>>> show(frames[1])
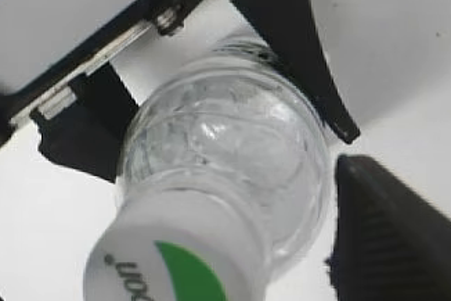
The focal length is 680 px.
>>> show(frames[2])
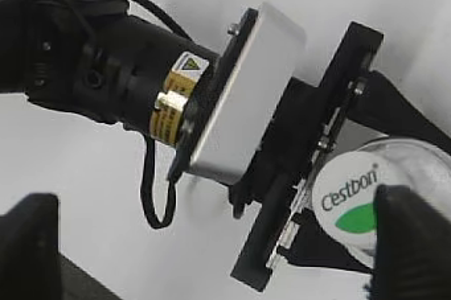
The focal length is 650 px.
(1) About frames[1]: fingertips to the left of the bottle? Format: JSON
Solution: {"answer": true}
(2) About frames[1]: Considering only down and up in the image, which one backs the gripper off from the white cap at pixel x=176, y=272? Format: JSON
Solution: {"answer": "up"}
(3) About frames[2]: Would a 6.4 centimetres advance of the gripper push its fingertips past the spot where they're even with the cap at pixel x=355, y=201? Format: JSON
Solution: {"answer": false}
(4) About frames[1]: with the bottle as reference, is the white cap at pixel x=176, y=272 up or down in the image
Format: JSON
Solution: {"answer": "down"}
